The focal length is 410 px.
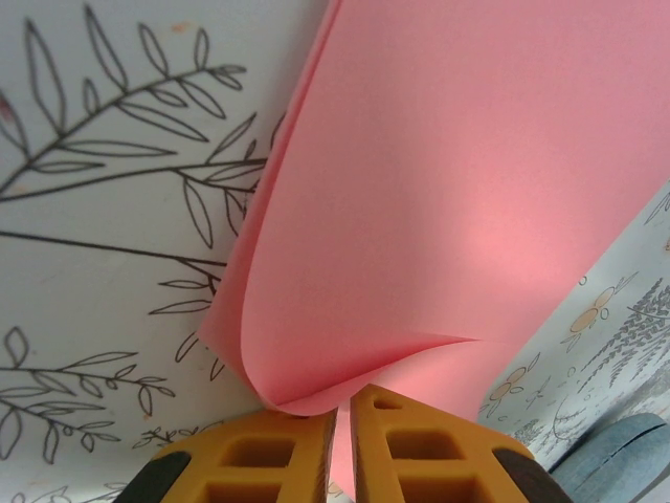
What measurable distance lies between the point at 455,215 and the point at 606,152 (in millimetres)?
40

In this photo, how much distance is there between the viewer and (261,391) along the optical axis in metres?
0.07

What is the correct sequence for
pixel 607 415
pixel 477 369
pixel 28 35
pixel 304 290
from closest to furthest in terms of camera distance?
pixel 28 35 < pixel 304 290 < pixel 477 369 < pixel 607 415

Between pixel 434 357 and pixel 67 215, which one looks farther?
pixel 434 357

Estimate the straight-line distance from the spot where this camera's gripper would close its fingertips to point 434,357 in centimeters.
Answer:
2.6

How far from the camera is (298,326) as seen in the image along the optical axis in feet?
0.23

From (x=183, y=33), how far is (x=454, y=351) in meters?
0.09

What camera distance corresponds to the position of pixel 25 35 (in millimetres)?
34

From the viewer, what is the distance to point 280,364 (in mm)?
72

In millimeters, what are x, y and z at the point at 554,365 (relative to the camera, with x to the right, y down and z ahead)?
(83, 42, 152)

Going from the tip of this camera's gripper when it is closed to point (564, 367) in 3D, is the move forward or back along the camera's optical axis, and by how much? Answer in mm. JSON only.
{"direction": "forward", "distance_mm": 66}

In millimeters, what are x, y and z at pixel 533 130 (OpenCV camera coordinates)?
(35, -21, 71)

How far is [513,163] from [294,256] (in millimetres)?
43

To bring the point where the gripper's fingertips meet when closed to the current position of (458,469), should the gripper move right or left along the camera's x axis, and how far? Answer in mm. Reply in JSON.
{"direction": "right", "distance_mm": 16}

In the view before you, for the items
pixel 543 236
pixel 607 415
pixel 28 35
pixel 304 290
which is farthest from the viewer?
pixel 607 415

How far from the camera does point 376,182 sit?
6.0cm

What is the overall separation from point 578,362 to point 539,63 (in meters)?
0.14

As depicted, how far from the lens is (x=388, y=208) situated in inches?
2.52

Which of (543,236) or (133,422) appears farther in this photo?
(543,236)

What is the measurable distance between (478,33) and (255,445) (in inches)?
2.88

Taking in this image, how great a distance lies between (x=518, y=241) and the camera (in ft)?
0.29

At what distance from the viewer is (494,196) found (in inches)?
2.98

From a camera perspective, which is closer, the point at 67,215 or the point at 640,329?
the point at 67,215

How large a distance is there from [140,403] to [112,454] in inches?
0.49

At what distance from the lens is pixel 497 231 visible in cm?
8.3

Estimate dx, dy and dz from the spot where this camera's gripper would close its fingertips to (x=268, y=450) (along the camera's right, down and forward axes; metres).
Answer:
(-0.013, 0.000, -0.021)

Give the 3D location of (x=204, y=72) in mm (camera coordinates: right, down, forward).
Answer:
(-13, -18, 42)
